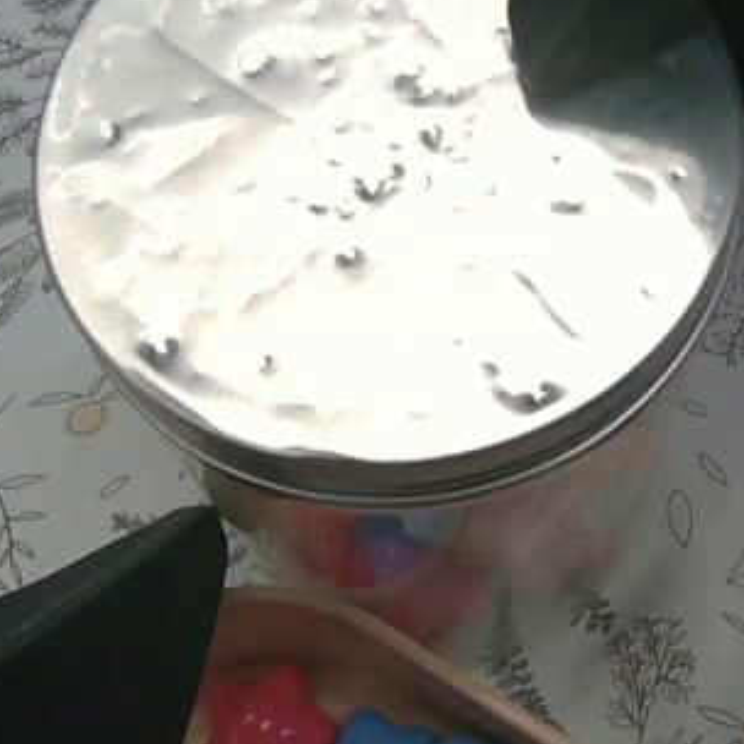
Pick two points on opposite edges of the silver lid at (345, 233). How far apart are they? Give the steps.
True span: about 6.1 cm
Endpoints: (182, 441), (507, 30)
Span in the image = sqrt((507 - 182)^2 + (441 - 30)^2) = 524 px
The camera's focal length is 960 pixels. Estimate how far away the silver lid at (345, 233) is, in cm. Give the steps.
Distance = focal length * true span / span in the image = 960 * 6.1 / 524 = 11.2 cm
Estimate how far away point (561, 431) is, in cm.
10.0
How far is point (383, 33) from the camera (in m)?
0.115
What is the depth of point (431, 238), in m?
0.105
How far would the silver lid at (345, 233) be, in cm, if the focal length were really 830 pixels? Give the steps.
Distance = focal length * true span / span in the image = 830 * 6.1 / 524 = 9.7 cm
